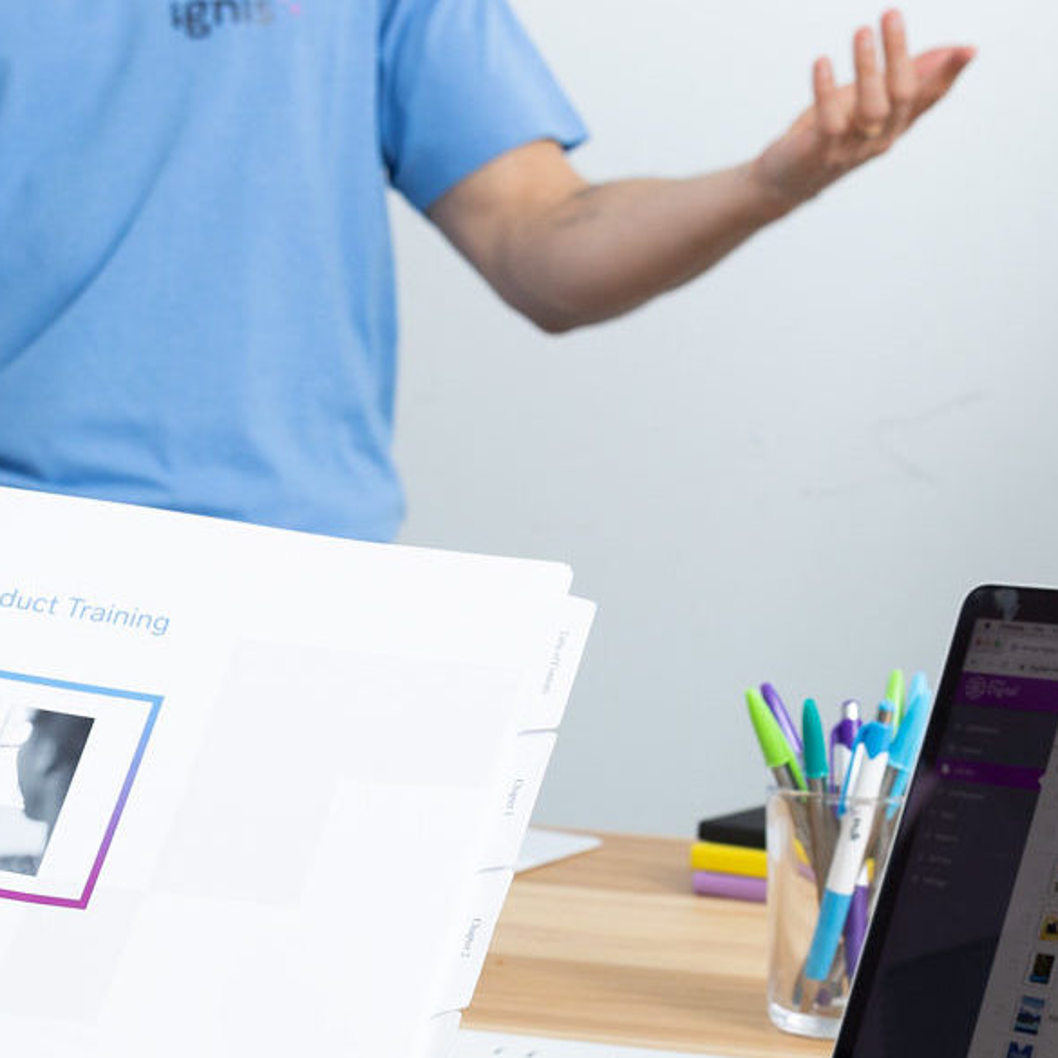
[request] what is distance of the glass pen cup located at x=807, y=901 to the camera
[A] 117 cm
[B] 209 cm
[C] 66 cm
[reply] [A] 117 cm
